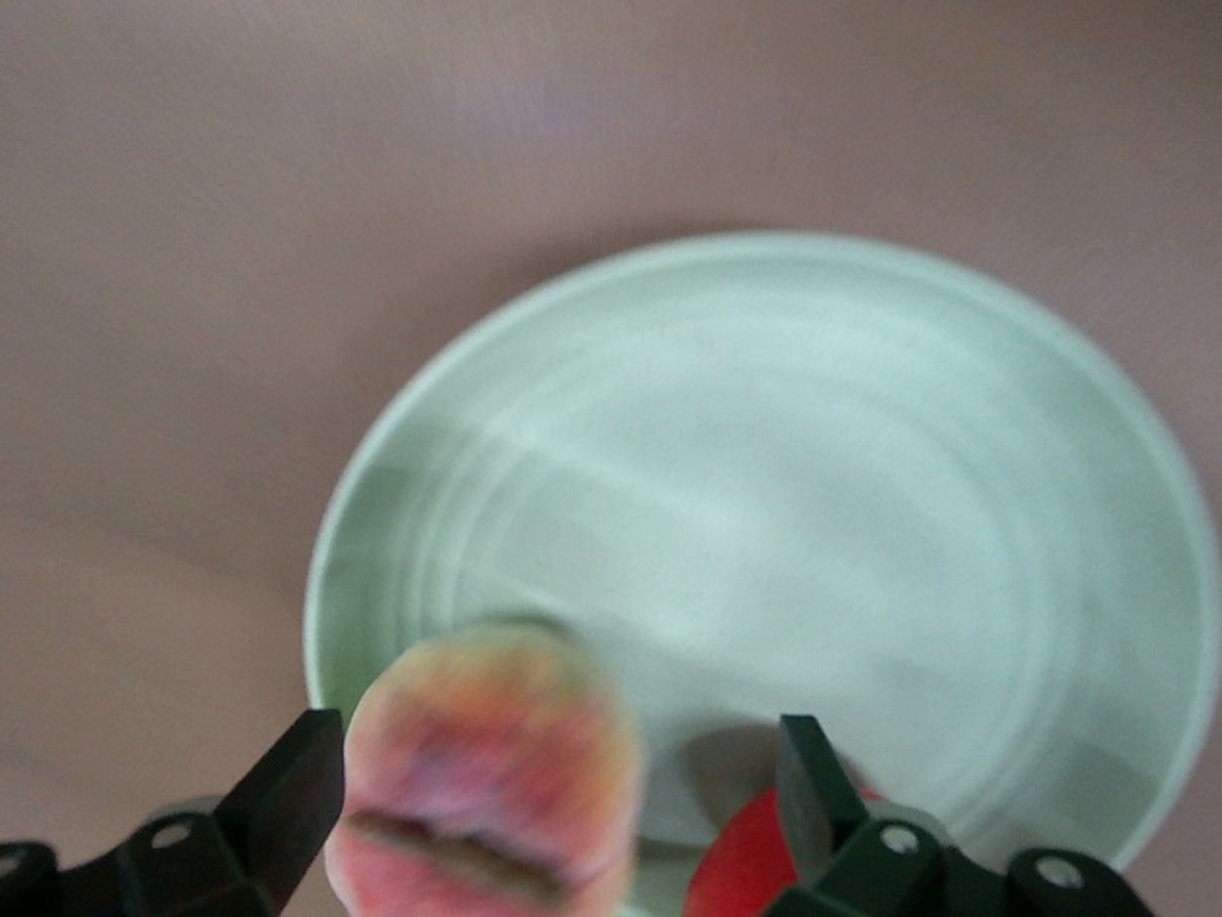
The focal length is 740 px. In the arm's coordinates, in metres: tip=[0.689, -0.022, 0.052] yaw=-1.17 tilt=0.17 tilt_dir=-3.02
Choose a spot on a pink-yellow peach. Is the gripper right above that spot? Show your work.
Pink-yellow peach: pixel (485, 774)
Where the gripper would land: (574, 685)
Offset right in the image ≈ -0.019 m
Offset up in the image ≈ -0.012 m
Image right, in the arm's axes = (cos(yaw), sin(yaw)) = (cos(-1.17), sin(-1.17)) = (0.390, -0.921)
Image up, in the arm's axes = (-sin(yaw), cos(yaw)) = (0.921, 0.390)
Move = offset right · image right + offset up · image up = -0.019 · (0.390, -0.921) + (-0.012) · (0.921, 0.390) = (-0.018, 0.013) m
Target = tip + move = (0.689, -0.022) + (-0.018, 0.013) = (0.671, -0.009) m
Distance to move = √((-0.018)² + 0.013²) = 0.022 m
Lined up (within 0.02 m)? 0.022 ≥ 0.02, so no
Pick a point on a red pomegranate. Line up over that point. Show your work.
Red pomegranate: pixel (751, 868)
Where the gripper would land: (574, 685)
Offset right in the image ≈ 0.045 m
Offset up in the image ≈ -0.048 m
Image right, in the arm's axes = (cos(yaw), sin(yaw)) = (cos(-1.17), sin(-1.17)) = (0.390, -0.921)
Image up, in the arm's axes = (-sin(yaw), cos(yaw)) = (0.921, 0.390)
Move = offset right · image right + offset up · image up = 0.045 · (0.390, -0.921) + (-0.048) · (0.921, 0.390) = (-0.027, -0.060) m
Target = tip + move = (0.689, -0.022) + (-0.027, -0.060) = (0.662, -0.082) m
Distance to move = √((-0.027)² + (-0.060)²) = 0.066 m
Lined up before the move (within 0.02 m)? 0.066 ≥ 0.02, so no
